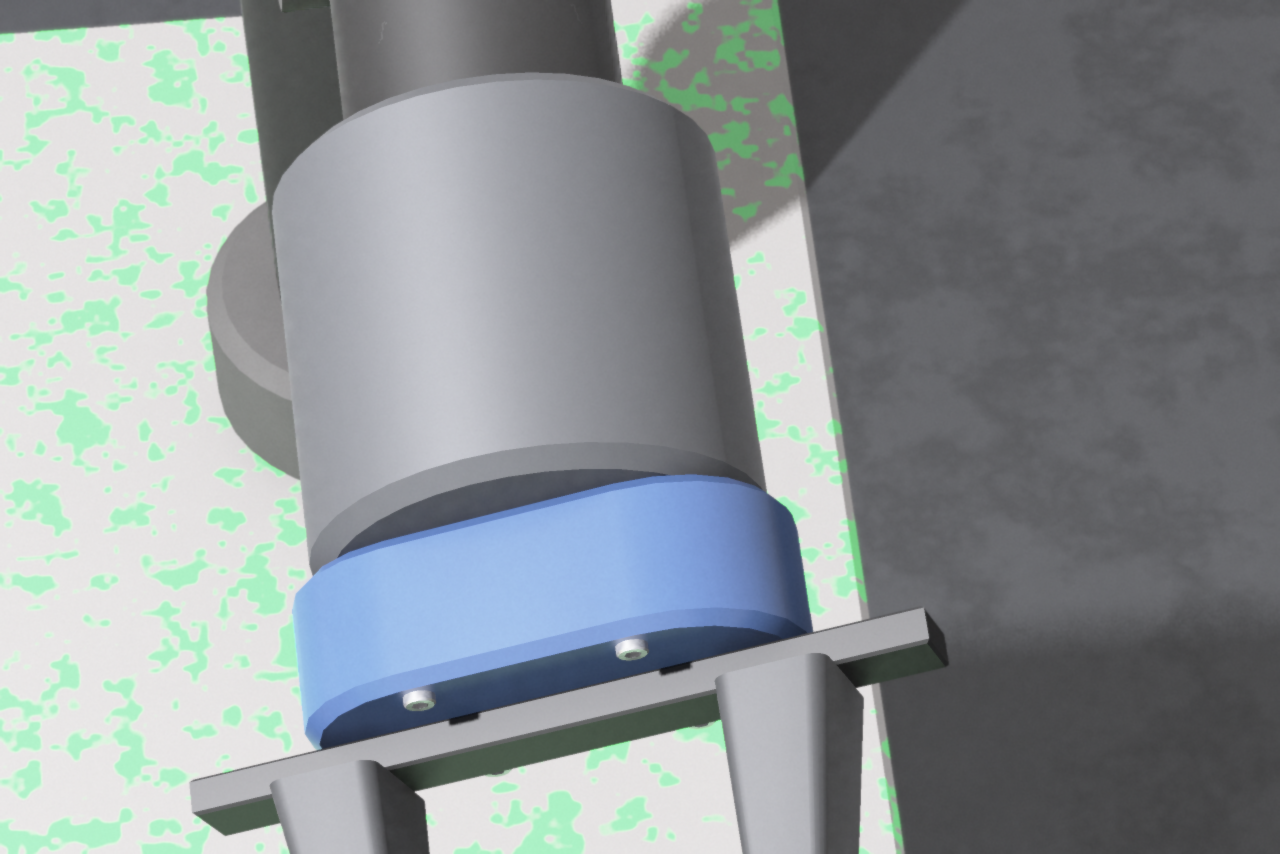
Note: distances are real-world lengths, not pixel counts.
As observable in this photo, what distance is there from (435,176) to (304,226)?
0.087 feet

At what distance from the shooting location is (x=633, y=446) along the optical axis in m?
0.66

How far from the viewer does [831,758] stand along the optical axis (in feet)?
2.14

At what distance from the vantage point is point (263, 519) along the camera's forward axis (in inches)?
39.31

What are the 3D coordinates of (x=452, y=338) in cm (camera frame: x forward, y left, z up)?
(66.5, 2.8, 1.3)

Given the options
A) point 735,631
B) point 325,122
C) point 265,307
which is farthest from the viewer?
point 265,307

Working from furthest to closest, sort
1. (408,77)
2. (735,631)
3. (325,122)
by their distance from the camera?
(325,122)
(408,77)
(735,631)

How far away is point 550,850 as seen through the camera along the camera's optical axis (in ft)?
3.06

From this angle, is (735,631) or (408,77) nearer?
(735,631)

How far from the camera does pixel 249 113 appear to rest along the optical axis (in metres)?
1.09

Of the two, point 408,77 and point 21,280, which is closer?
point 408,77

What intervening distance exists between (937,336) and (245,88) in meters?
1.08

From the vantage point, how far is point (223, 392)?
3.306 ft

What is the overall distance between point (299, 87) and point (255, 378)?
8.3 centimetres

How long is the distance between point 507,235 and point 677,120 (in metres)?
0.04

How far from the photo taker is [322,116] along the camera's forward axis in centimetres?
93.3

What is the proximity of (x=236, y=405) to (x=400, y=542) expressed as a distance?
13.24 inches

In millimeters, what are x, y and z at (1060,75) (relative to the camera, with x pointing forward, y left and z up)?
(2267, -216, 181)

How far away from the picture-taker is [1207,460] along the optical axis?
6.851 ft

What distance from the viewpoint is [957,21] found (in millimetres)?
2297

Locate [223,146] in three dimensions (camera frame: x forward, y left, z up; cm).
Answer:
(108.0, 10.2, 6.9)

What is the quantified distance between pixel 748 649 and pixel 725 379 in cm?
4.4
